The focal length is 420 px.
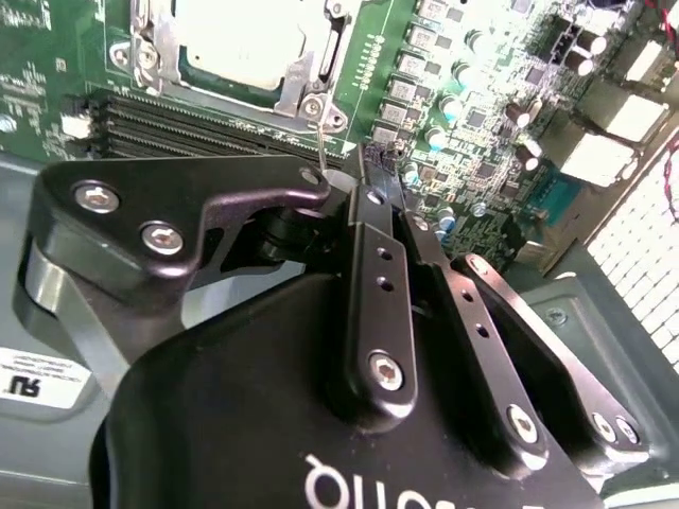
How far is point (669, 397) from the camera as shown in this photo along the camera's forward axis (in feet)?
0.425

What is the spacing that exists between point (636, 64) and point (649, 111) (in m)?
0.019

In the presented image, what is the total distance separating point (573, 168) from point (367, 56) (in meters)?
0.095

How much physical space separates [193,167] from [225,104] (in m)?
0.101

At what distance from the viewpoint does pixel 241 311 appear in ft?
0.251

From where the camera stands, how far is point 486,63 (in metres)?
0.172

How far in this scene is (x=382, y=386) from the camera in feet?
0.218

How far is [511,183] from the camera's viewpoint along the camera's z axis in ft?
0.673

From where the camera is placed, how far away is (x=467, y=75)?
16.8cm

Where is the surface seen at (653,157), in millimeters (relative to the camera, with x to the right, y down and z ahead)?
(120, -36, 158)

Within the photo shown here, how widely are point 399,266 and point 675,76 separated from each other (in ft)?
0.474

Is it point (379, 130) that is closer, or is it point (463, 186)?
point (379, 130)

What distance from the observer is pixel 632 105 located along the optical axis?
0.154 meters

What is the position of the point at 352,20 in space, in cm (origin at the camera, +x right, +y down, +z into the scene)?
(0.6, -9.0, 16.1)

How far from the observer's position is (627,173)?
0.167m

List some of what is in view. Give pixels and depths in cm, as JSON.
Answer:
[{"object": "cpu cover", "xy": [331, 54], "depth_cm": 16.7}, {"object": "thin metal locking lever", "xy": [320, 132], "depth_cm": 18.9}]

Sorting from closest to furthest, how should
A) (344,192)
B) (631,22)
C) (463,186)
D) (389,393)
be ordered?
(389,393), (344,192), (631,22), (463,186)

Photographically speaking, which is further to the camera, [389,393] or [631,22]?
[631,22]
